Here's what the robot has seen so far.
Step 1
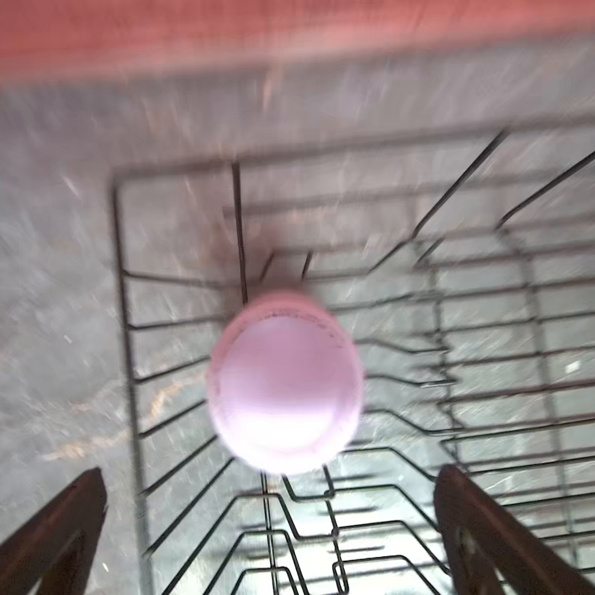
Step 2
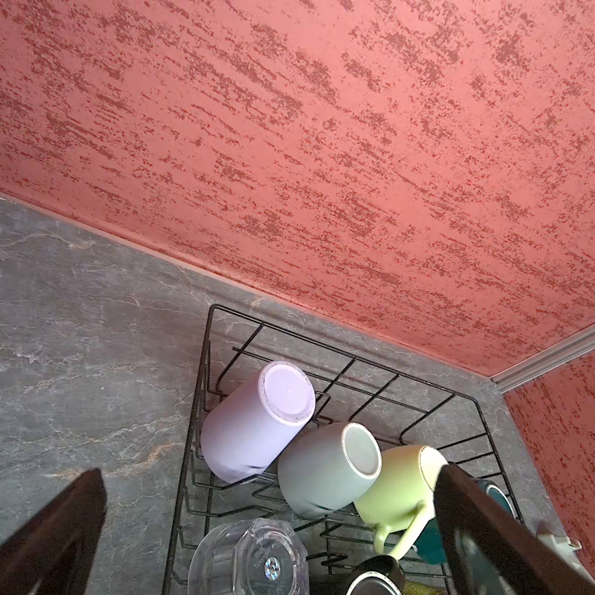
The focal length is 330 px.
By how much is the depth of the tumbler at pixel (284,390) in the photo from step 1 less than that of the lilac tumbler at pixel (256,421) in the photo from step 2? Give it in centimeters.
17.6 centimetres.
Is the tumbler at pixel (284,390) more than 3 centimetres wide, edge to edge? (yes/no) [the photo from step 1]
Yes.
